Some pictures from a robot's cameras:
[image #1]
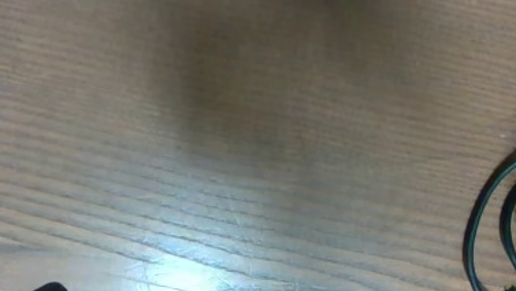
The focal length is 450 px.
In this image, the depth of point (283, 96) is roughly 237 millimeters.
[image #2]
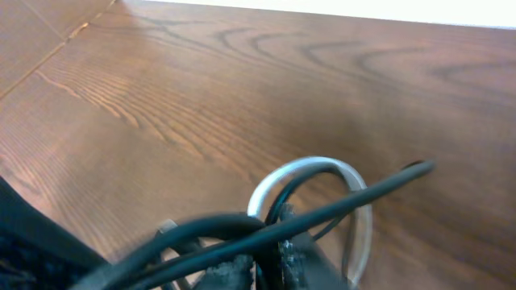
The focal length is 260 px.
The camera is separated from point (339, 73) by 393 millimeters.
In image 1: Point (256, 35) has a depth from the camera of 236 millimeters.
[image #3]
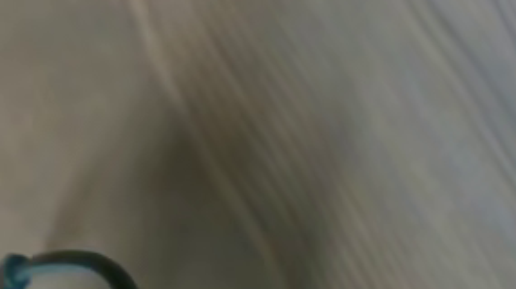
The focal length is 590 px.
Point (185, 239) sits 301 millimeters from the camera.
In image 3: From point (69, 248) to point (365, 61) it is 226 millimeters.
